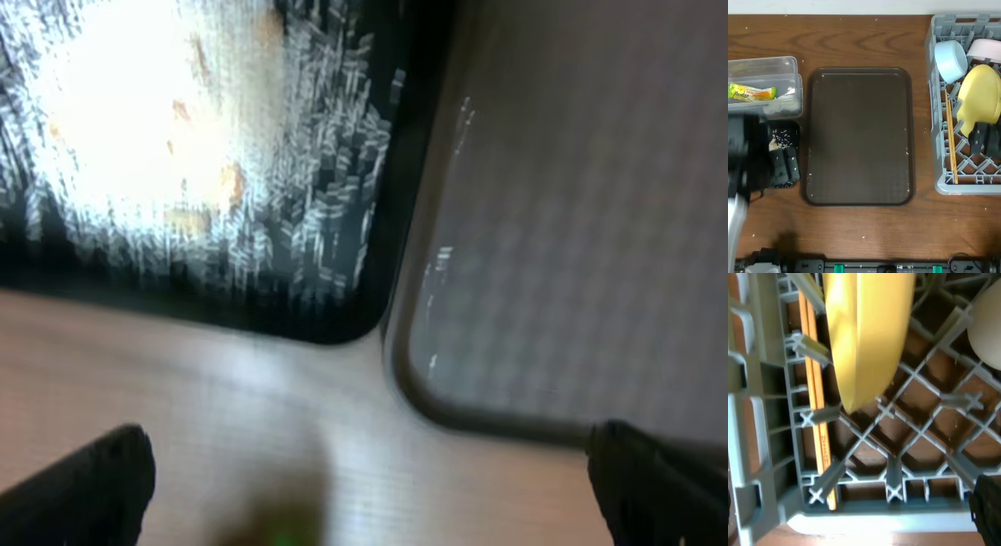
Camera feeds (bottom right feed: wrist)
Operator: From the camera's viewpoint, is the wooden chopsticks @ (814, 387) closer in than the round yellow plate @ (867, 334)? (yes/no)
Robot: No.
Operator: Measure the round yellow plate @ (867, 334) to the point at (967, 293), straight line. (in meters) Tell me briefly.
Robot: roughly 0.192 m
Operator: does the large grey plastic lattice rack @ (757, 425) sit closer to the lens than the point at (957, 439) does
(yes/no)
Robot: Yes.
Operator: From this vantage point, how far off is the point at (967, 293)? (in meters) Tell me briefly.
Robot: Around 0.233 m.
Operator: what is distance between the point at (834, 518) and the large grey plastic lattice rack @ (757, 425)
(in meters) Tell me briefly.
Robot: I get 0.115 m.
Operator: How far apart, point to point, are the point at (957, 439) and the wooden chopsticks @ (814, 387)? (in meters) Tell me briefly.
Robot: Looks like 0.147 m.
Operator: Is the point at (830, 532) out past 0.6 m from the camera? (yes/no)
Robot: No.
